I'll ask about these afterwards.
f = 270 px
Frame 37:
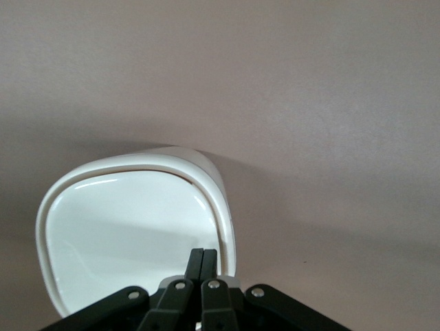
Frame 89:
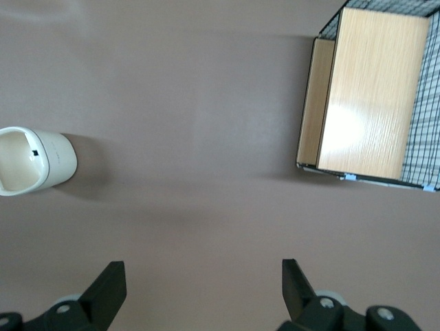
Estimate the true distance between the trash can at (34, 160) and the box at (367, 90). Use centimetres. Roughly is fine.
Just about 67 cm.

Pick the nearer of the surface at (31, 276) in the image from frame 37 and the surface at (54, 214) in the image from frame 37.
Closer: the surface at (54, 214) in the image from frame 37

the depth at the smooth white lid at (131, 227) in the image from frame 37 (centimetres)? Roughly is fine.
Roughly 17 cm from the viewpoint.

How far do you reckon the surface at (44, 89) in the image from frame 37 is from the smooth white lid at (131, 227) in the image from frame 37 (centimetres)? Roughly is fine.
approx 21 cm

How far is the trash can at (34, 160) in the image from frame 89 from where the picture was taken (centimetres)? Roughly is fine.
Approximately 55 cm.

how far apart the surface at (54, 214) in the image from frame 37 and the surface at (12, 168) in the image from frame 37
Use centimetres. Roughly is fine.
Around 19 cm.

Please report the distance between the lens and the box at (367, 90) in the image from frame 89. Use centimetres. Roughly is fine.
Somewhere near 46 cm.

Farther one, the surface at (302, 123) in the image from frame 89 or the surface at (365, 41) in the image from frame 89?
I think the surface at (302, 123) in the image from frame 89.

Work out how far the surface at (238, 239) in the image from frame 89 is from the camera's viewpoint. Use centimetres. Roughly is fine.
Approximately 66 cm.

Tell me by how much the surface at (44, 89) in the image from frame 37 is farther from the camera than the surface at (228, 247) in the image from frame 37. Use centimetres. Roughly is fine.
That's about 11 cm.

